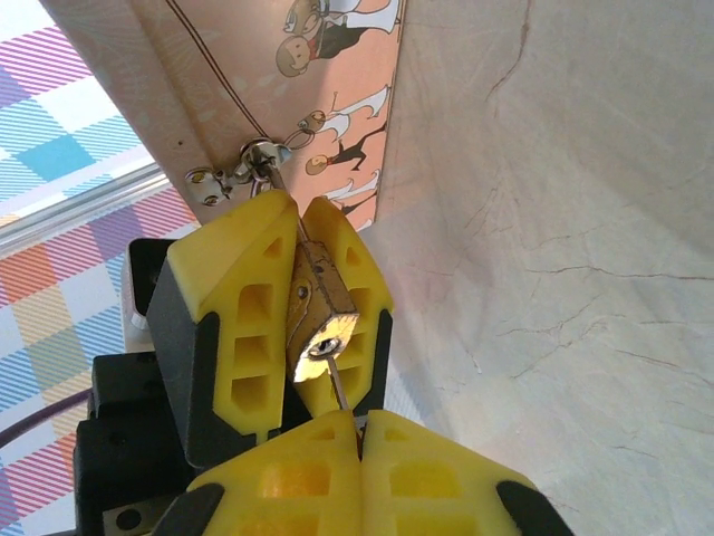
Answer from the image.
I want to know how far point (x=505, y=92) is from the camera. 4.2 inches
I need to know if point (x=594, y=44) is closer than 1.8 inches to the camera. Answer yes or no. no
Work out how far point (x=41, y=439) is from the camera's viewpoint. 28.8 inches
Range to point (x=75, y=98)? 24.8 inches
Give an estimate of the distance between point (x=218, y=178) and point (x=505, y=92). 3.7 inches
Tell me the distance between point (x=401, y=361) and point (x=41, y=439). 27.1 inches
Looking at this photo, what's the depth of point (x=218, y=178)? 5.8 inches
